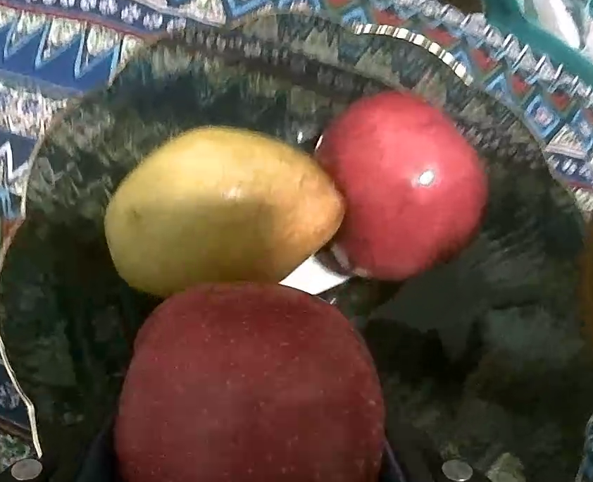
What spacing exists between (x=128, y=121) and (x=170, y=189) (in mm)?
53

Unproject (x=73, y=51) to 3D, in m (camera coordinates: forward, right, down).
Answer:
(0.196, -0.117, -0.106)

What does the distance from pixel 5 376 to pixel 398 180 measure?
0.164 meters

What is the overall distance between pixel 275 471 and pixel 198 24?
23.0cm

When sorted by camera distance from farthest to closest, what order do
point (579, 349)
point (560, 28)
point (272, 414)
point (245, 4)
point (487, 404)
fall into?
point (560, 28)
point (245, 4)
point (487, 404)
point (579, 349)
point (272, 414)

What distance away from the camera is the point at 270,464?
0.072 metres

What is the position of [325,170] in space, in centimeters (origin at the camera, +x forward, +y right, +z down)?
(15.2, 1.0, -2.5)

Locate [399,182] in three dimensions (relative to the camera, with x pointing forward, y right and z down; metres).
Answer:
(0.142, 0.035, -0.020)

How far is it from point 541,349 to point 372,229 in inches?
4.15

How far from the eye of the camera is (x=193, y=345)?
81mm

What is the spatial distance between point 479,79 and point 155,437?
280 millimetres

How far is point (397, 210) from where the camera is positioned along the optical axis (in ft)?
0.471

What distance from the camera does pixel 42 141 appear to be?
128 mm

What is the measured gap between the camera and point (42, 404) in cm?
10.5

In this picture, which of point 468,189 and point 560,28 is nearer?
point 468,189

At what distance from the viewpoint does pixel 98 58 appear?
200 millimetres

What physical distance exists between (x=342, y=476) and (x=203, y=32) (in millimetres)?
172

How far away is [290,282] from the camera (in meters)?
0.180

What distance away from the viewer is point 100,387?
14.3cm

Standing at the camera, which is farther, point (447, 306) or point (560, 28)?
point (560, 28)

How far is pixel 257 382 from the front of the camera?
7.8 cm

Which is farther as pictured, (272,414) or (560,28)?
(560,28)

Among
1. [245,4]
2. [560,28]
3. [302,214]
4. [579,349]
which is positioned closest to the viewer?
[302,214]
